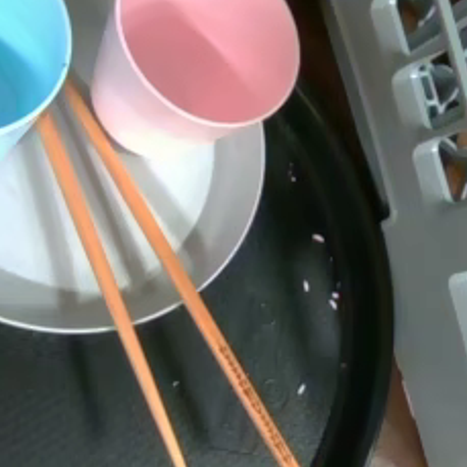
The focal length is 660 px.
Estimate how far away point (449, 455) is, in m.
0.389
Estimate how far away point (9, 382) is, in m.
0.290
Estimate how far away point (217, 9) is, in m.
0.291
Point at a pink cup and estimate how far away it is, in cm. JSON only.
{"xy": [196, 62], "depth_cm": 31.7}
